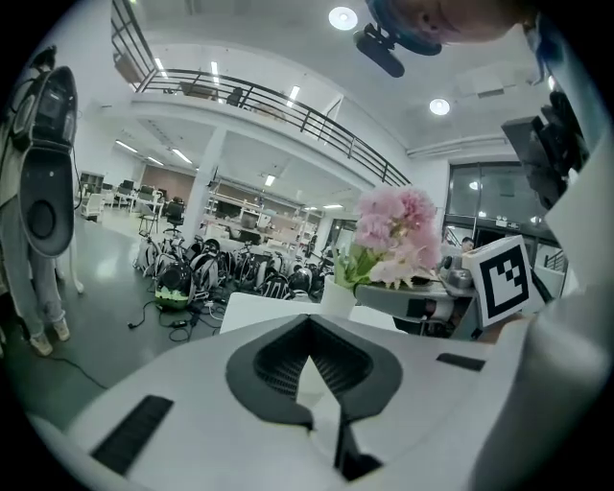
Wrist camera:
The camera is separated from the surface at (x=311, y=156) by 2.61 metres.
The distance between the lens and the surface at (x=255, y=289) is 1.87 metres.
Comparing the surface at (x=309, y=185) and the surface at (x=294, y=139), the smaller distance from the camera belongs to the surface at (x=294, y=139).
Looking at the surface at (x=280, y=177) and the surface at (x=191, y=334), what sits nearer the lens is the surface at (x=191, y=334).
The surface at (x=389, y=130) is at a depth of 3.36 metres.
